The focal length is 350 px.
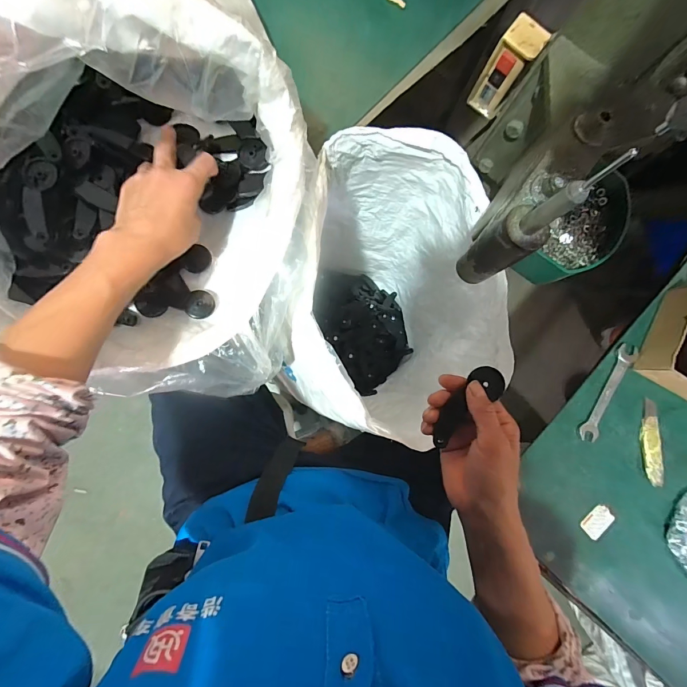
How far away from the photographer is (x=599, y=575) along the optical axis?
0.445m

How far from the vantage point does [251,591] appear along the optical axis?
231 mm

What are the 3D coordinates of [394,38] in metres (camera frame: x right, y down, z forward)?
(0.066, -0.390, 0.444)

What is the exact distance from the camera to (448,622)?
0.760 ft

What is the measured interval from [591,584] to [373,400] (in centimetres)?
41.9

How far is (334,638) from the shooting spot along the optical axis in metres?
0.200

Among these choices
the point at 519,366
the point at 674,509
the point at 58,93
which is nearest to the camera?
the point at 58,93

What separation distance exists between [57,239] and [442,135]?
461 millimetres

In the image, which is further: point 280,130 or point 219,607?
point 280,130

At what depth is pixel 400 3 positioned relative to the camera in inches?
17.21

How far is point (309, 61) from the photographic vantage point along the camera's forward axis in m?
0.433

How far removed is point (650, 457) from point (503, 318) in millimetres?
270

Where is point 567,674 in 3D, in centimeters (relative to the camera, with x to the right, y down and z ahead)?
(18.1, 26.6, 27.9)

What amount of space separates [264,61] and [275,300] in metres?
0.212

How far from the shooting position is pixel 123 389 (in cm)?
35.8

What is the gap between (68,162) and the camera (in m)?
0.367

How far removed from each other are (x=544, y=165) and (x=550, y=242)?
11.7 centimetres

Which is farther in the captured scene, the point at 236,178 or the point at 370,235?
the point at 370,235

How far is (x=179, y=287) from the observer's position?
0.417 meters

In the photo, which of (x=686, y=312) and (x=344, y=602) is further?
(x=686, y=312)

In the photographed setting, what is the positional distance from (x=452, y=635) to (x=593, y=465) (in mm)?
349

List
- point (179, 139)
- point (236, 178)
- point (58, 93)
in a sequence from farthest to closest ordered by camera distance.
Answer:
point (236, 178)
point (179, 139)
point (58, 93)

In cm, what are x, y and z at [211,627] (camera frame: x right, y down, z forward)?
(-7.7, 16.6, 20.6)
